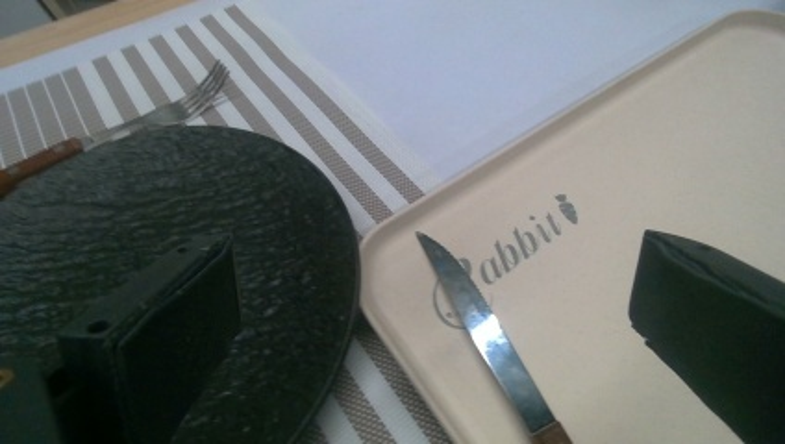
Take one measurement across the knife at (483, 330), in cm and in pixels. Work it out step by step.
Real span ≈ 1.5 cm
Edges: (472, 338), (498, 321)
Apparent span = √((498 - 472)² + (338 - 321)²) = 31 px
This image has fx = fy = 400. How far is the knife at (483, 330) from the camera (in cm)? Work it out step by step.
Depth = focal length · real span / apparent span = 400 · 1.5 / 31 = 19.4 cm
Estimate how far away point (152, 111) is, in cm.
28.1
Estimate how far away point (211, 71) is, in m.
0.305
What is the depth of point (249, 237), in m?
0.211
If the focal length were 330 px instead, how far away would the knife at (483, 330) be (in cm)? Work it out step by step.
Depth = focal length · real span / apparent span = 330 · 1.5 / 31 = 16.0 cm
